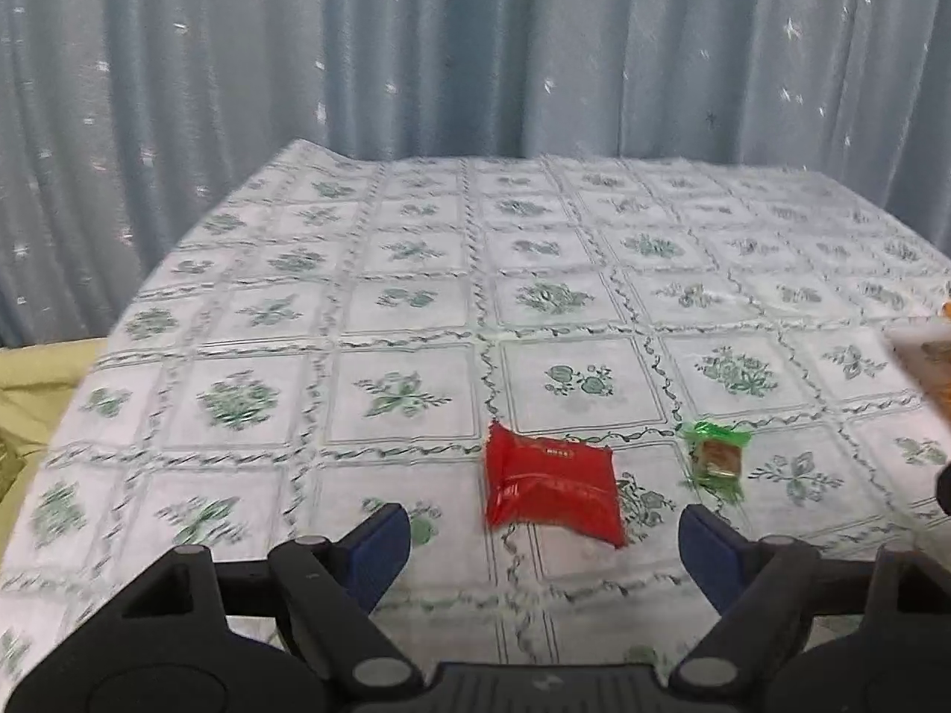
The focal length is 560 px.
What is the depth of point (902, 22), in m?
0.65
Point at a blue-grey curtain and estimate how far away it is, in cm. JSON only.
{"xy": [561, 33], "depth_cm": 58.6}
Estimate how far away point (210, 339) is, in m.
0.33
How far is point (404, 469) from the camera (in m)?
0.26
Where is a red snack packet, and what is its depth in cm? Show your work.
Pixel: (553, 496)
Opposite edges: (484, 474), (618, 495)
Size in pixels = √((618 - 484)² + (495 - 474)²) = 136 px
Actual size ≈ 5.8 cm
Depth = focal length · actual size / size in pixels = 560 · 5.8 / 136 = 23.9 cm
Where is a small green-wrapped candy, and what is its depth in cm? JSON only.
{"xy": [717, 459], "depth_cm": 26.2}
